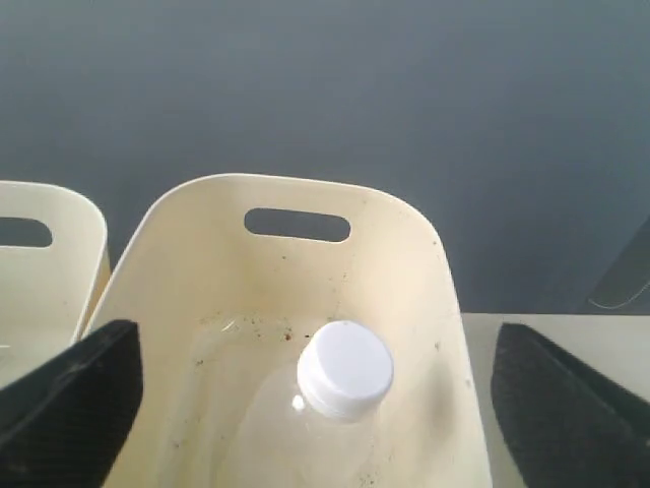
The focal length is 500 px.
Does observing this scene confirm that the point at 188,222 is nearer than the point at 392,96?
Yes

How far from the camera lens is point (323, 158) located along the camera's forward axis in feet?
2.305

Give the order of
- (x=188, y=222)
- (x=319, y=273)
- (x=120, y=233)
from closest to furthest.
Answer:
(x=188, y=222) < (x=319, y=273) < (x=120, y=233)

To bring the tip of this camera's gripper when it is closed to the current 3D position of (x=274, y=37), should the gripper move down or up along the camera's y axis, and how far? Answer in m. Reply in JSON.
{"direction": "up", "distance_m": 0.247}

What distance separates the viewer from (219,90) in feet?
2.064

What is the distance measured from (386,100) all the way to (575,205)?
0.358 m

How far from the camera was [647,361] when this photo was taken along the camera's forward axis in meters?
0.425

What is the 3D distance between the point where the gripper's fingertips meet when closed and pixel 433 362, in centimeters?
17.3

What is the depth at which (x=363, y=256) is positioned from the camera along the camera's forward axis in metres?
0.357

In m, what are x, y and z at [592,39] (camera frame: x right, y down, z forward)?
(0.318, -0.217, 0.598)

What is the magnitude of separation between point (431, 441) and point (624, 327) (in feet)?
0.930

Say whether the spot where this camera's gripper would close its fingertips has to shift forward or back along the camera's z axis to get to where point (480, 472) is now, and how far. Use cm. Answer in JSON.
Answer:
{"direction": "forward", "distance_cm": 8.4}

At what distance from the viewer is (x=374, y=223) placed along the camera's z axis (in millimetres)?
338

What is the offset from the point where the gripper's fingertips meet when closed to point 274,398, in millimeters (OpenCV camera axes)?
(-34, 93, 239)

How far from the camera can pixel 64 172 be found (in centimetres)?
71.0

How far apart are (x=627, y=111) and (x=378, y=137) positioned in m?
0.327

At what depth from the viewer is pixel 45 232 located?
1.172ft

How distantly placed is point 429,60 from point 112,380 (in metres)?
0.581

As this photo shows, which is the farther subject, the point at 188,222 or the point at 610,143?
the point at 610,143

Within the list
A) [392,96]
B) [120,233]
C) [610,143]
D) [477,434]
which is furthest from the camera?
[120,233]

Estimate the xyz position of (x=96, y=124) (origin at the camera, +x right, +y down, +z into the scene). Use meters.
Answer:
(-0.295, -0.128, 0.658)

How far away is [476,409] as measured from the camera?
218mm

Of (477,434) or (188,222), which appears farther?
(188,222)

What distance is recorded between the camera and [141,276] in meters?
0.279

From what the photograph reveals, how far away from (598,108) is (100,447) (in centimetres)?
71.8

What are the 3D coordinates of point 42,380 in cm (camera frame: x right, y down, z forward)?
(-4.8, 2.7, 8.7)

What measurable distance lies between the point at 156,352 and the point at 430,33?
18.38 inches
